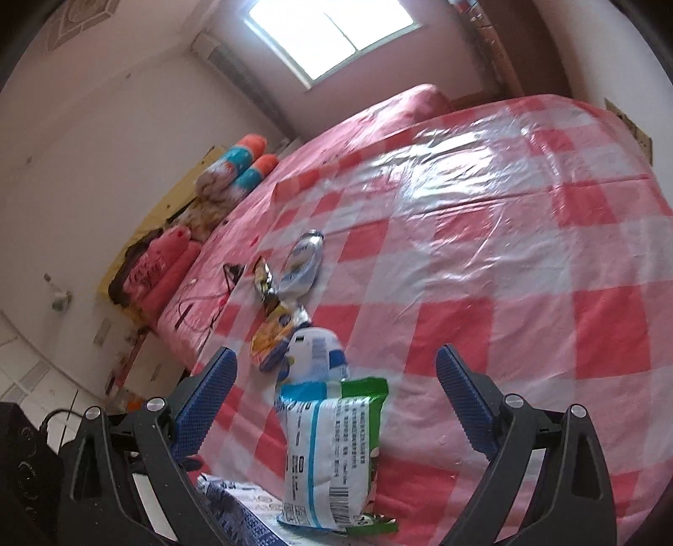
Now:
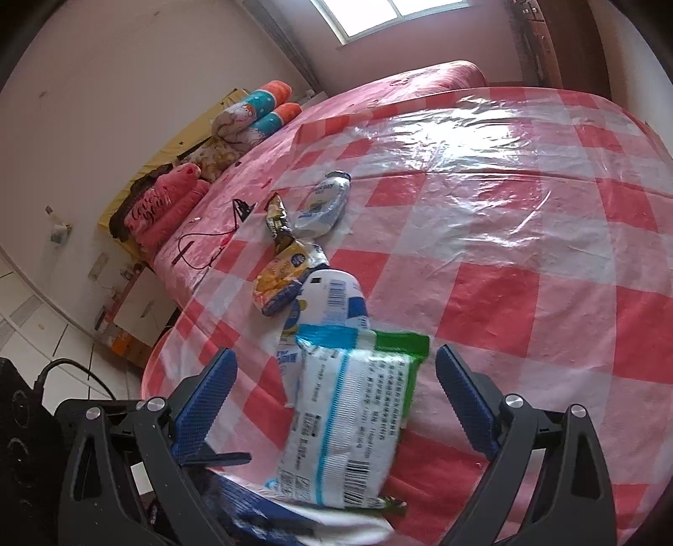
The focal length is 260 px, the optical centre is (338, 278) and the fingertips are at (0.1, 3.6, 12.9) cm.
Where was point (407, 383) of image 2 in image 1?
[369, 420]
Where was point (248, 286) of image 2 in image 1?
[246, 346]
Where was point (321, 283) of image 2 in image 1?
[304, 341]
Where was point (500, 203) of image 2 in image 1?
[454, 238]
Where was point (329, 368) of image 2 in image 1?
[304, 418]
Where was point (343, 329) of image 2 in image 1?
[315, 384]
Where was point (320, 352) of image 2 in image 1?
[297, 406]
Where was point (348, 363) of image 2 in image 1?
[319, 412]
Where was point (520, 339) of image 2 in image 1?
[478, 364]
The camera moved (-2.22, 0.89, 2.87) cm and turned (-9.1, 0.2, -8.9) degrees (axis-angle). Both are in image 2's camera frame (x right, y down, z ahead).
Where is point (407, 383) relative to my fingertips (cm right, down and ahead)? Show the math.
Same point in image 1: (369, 420)
Lens distortion: too large to triangulate
Estimated depth ≈ 11.1 cm
Right of the camera ≈ 3.2 cm
Down from the camera ≈ 4.9 cm
From the fingertips = (right, down, depth) − fingertips = (3.2, 4.9, 11.1) − (0.1, 3.6, 12.9) = (3.1, 1.3, -1.8) cm
Between the fingers? maybe
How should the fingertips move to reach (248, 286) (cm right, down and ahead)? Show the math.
Same point in image 1: (246, 346)
Lens distortion: small
With the camera's turn undone = (246, 346) rotated by (9.1, -0.2, 8.9) degrees = (241, 289)
Parallax in x = 241 − 248 = -7 px, too small to triangulate
Estimated depth ≈ 28.2 cm
Right of the camera ≈ -10.2 cm
Down from the camera ≈ 0.9 cm
From the fingertips = (right, down, depth) − fingertips = (-10.2, 0.9, 28.2) − (0.1, 3.6, 12.9) = (-10.3, -2.7, 15.3) cm
Between the fingers? no
